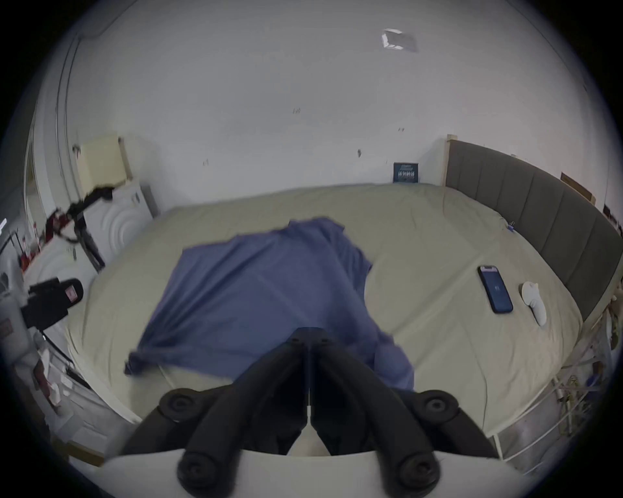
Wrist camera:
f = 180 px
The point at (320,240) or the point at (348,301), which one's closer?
The point at (348,301).
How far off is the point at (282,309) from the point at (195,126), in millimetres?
1236 millimeters.
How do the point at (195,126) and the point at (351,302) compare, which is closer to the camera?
The point at (351,302).
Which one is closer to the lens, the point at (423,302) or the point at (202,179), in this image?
The point at (423,302).
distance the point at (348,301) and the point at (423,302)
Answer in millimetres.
166 millimeters.
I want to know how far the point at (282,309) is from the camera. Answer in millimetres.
360 millimeters.
